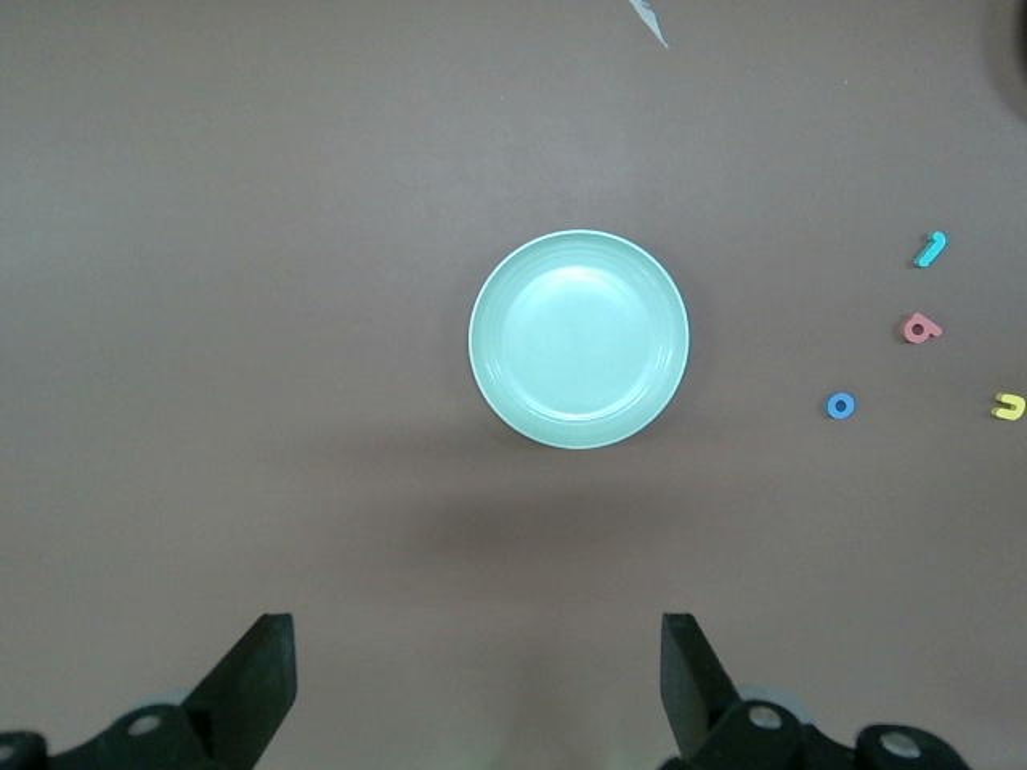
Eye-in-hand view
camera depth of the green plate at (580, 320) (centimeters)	57.6
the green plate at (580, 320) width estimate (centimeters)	19.7
